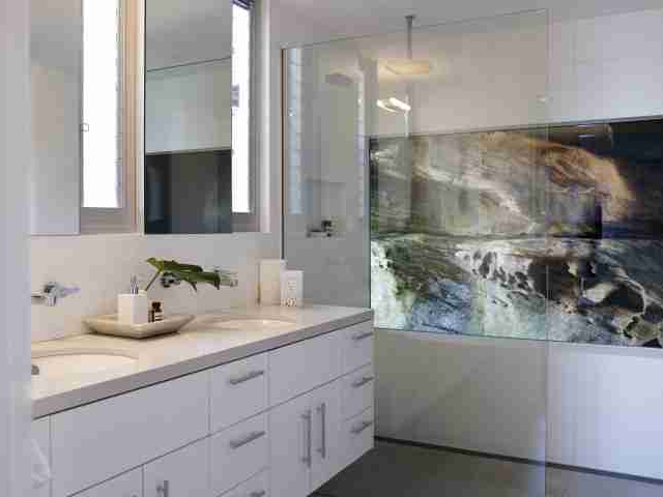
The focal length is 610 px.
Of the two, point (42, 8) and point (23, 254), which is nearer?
point (23, 254)

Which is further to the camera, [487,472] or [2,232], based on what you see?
[487,472]

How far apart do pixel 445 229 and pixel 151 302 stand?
1370 mm

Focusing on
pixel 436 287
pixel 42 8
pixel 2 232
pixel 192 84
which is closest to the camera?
pixel 2 232

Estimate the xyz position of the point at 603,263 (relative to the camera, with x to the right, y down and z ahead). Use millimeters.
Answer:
(1399, 77, 3142)

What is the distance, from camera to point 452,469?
9.59 feet

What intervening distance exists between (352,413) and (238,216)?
1.06 meters

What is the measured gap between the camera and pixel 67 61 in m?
1.86

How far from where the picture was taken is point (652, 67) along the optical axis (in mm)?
3000

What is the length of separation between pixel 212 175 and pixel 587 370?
2.12 metres

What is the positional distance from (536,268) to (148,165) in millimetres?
1794

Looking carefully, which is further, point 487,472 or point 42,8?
point 487,472

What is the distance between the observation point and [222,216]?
260cm

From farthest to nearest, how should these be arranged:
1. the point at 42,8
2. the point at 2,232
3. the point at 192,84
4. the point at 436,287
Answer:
the point at 436,287, the point at 192,84, the point at 42,8, the point at 2,232

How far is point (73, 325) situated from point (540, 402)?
204cm

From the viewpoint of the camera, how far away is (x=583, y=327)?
316 cm

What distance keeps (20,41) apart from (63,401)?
93cm

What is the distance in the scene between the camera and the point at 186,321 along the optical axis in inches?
79.9

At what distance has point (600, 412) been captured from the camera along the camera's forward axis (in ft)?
10.2

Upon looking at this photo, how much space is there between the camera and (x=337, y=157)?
300 cm

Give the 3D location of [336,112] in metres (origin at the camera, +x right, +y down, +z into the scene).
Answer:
(0.02, -0.67, 2.97)

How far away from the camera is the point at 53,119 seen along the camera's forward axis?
5.97ft

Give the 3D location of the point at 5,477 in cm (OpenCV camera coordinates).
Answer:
(-26, 19, 48)
